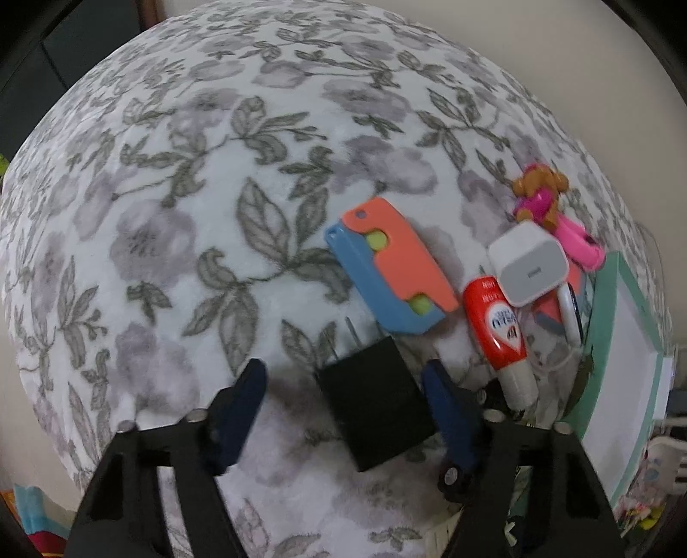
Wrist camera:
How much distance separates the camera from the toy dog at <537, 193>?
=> Roughly 14.1 centimeters.
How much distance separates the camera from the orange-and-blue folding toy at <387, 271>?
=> Roughly 12.0 centimeters.
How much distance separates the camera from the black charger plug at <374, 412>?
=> Roughly 11.1 centimeters.
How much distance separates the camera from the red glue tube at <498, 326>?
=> Roughly 12.4 centimeters.
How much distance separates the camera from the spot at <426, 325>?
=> Roughly 11.7 centimeters.
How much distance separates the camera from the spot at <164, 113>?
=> Roughly 16.1 centimeters.
